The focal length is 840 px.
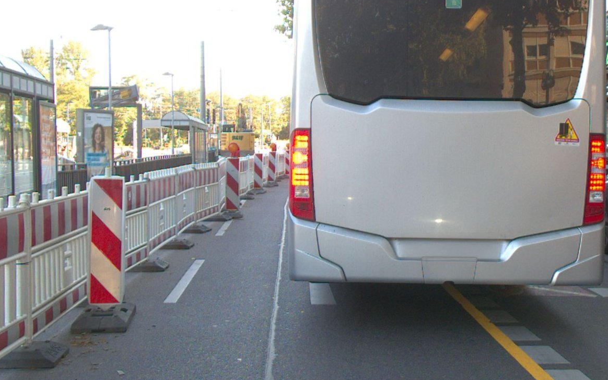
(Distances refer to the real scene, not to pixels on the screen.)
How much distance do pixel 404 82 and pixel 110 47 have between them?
19326mm

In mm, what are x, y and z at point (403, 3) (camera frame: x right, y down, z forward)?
(759, -1358, 6358)

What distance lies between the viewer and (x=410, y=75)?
251 inches

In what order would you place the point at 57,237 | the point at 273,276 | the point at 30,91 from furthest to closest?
the point at 30,91 > the point at 273,276 > the point at 57,237

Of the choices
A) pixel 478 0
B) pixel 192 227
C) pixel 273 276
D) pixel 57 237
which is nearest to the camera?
pixel 478 0

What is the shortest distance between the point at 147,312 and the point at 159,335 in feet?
2.66

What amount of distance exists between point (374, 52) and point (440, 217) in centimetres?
130

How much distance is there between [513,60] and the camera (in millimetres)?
6326

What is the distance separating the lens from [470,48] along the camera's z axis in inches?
250

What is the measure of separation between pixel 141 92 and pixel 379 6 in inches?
953

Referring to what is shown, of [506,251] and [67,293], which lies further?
[67,293]

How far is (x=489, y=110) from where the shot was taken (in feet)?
20.8

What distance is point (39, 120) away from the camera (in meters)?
15.9

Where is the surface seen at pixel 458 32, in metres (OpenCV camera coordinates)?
(1.18, -1.15, 6.34)

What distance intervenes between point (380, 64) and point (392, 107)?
0.32 metres

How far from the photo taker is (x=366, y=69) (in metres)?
6.40

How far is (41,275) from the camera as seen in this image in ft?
20.8

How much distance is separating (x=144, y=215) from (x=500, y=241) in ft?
16.6

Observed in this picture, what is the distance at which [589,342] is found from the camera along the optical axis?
641 centimetres

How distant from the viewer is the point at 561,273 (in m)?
6.38

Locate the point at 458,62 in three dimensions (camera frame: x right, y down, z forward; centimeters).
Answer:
(119, -93, 636)

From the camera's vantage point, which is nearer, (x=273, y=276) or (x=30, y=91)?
(x=273, y=276)
